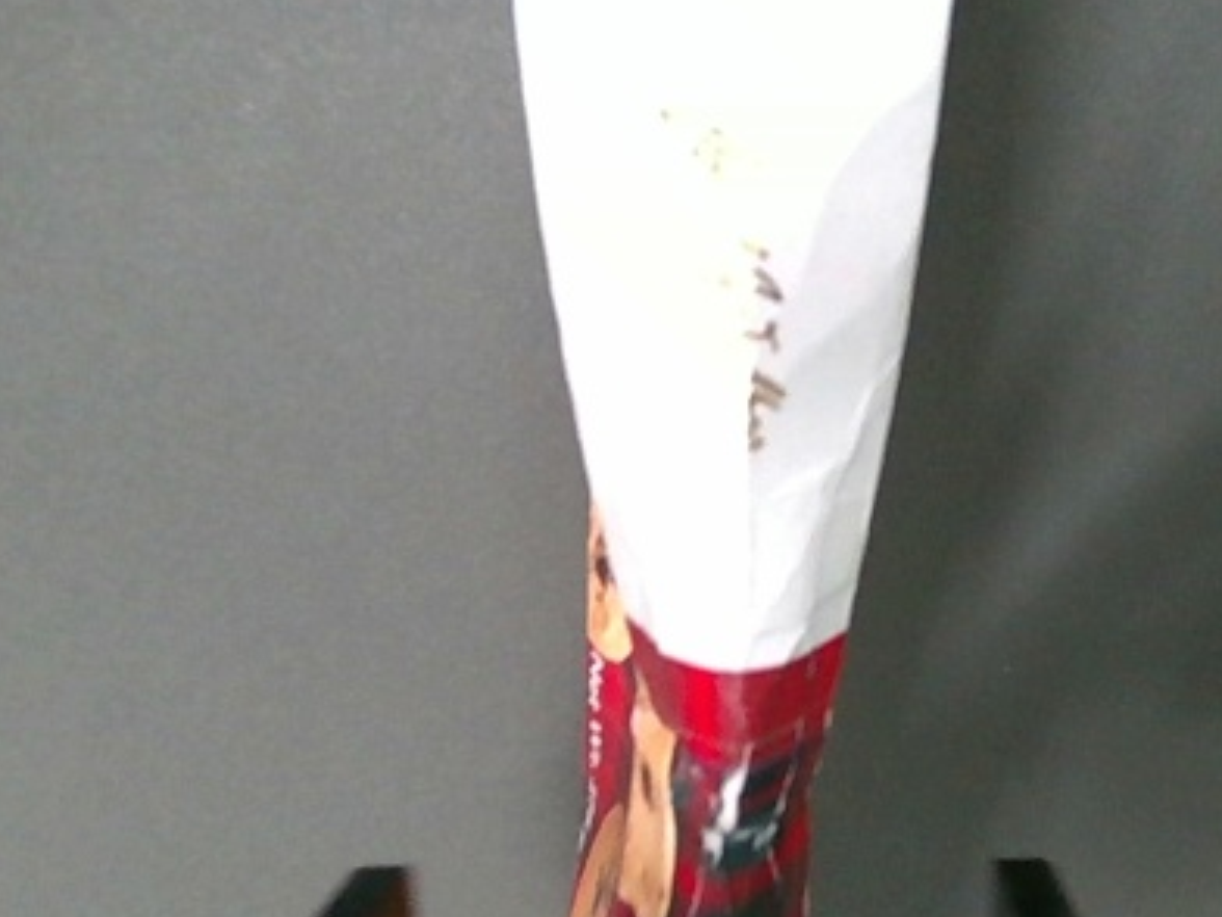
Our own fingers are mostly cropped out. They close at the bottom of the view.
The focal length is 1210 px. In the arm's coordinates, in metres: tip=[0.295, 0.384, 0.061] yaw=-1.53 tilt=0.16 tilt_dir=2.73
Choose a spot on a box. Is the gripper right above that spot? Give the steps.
Box: pixel (724, 354)
Going straight down, the gripper lands at: (692, 883)
Gap right in the picture ≈ 0.010 m
Gap up in the picture ≈ 0.079 m
Picture right, in the arm's axes = (cos(yaw), sin(yaw)) = (cos(-1.53), sin(-1.53)) = (0.041, -0.999)
Picture up, in the arm's axes = (-sin(yaw), cos(yaw)) = (0.999, 0.041)
Move = gap right * picture right + gap up * picture up = 0.010 * (0.041, -0.999) + 0.079 * (0.999, 0.041) = (0.079, -0.007) m
New position = tip + move = (0.295, 0.384) + (0.079, -0.007) = (0.374, 0.377) m
Length of the move = sqrt(0.079^2 + (-0.007)^2) = 0.079 m
Lined up (within 0.02 m)? 0.079 >= 0.02, so no
